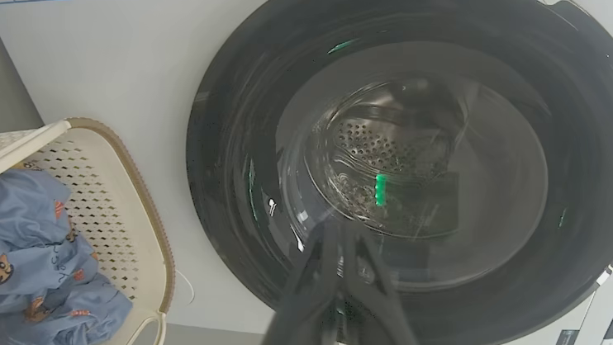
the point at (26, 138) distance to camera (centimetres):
37.0
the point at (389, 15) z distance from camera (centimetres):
32.6
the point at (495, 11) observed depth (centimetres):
30.0
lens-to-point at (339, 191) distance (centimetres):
50.9
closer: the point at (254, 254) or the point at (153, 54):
point at (153, 54)
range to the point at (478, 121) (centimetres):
40.2
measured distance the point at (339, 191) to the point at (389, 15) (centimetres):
24.0
